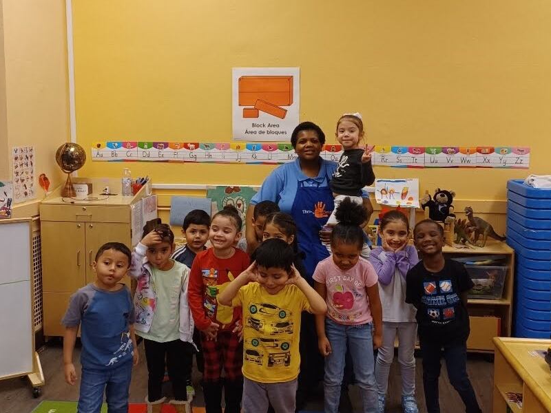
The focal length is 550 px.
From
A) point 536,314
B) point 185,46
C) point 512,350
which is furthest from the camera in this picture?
point 185,46

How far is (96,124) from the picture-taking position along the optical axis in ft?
13.1

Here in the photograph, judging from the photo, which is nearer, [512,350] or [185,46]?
[512,350]

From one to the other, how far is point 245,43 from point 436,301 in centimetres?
225

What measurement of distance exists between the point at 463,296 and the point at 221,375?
1.22 meters

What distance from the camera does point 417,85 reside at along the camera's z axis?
3717 mm

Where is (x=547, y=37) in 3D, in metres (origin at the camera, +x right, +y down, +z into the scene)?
(1.79, -1.11, 3.59)

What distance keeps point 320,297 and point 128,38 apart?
103 inches

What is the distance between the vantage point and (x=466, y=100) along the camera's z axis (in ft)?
12.1

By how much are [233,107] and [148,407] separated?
2103 millimetres

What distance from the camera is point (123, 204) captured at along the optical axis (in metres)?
3.56

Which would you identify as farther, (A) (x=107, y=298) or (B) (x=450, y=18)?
(B) (x=450, y=18)

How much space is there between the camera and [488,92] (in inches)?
144

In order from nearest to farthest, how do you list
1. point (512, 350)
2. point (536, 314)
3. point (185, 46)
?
point (512, 350)
point (536, 314)
point (185, 46)

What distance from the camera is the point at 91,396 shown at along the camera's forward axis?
2295 millimetres

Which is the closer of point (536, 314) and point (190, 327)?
point (190, 327)

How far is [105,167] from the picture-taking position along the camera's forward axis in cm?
403

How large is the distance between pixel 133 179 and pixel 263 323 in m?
2.14

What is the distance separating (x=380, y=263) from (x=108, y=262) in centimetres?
131

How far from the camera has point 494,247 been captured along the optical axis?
11.6ft

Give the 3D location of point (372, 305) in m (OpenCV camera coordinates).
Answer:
(0.43, 0.44, 2.44)

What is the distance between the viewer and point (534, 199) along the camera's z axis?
321cm

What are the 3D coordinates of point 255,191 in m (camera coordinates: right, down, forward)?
(-0.14, -0.11, 3.89)
